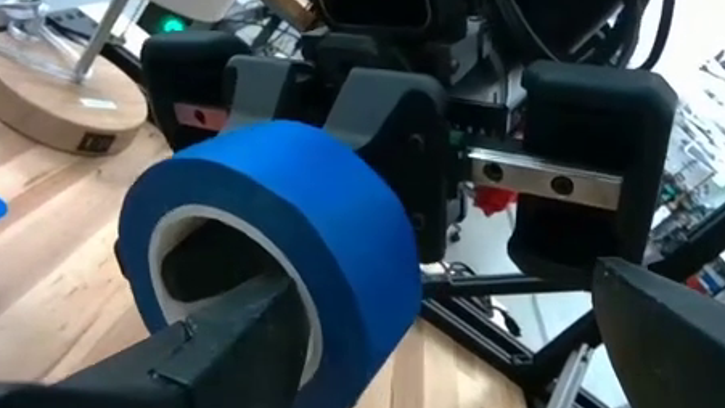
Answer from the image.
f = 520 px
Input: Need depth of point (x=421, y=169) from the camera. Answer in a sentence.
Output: In this image, the depth of point (x=421, y=169) is roughly 14.9 cm.
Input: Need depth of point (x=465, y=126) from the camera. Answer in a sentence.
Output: In this image, the depth of point (x=465, y=126) is roughly 16.1 cm.
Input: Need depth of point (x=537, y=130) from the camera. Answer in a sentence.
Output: In this image, the depth of point (x=537, y=130) is roughly 14.3 cm.
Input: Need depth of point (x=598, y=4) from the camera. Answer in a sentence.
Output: In this image, the depth of point (x=598, y=4) is roughly 19.7 cm.
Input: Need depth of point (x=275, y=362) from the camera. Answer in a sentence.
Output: In this image, the depth of point (x=275, y=362) is roughly 8.6 cm.
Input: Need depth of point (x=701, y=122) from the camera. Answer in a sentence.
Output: In this image, the depth of point (x=701, y=122) is roughly 372.2 cm.
